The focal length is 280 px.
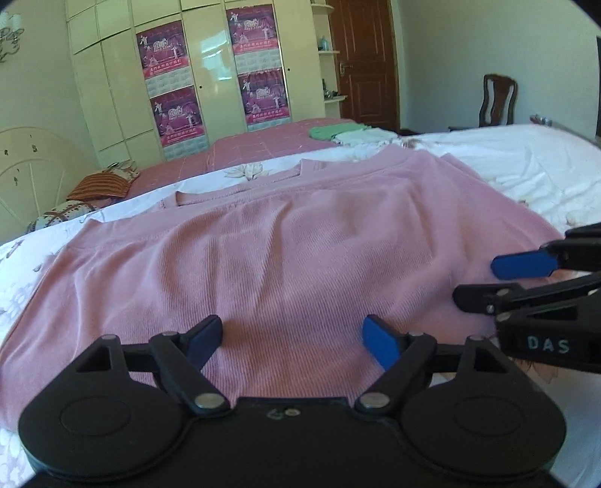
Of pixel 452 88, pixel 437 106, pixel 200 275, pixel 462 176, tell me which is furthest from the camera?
pixel 437 106

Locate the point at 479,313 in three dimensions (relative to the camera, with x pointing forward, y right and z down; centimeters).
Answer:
(13.7, 11.0, 3.4)

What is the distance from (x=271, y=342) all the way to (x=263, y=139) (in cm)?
154.4

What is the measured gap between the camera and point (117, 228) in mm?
283

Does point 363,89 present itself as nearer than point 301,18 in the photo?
No

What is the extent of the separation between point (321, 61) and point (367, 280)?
298.1 cm

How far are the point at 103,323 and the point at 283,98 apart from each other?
2.42m

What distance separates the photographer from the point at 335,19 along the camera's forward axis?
6.976 feet

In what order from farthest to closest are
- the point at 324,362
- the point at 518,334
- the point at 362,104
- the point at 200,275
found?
the point at 362,104, the point at 200,275, the point at 324,362, the point at 518,334

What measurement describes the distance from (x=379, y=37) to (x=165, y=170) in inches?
107.88

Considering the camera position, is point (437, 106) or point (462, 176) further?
point (437, 106)

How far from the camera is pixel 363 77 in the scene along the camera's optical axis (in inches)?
102.27

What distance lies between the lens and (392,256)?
0.18 meters

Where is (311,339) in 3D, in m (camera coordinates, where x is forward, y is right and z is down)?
(0.149, 0.010, 0.046)

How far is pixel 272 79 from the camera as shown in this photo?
6.620 ft

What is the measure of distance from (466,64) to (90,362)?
3.03m

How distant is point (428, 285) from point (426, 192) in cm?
12.8

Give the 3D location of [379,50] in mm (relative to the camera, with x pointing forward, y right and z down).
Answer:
(2445, 975, -2322)

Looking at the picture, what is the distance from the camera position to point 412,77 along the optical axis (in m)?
2.58

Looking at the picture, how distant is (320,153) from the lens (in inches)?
15.07

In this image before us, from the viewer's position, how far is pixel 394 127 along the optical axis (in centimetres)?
304.7

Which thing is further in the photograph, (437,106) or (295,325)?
(437,106)

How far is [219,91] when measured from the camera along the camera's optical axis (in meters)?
1.95
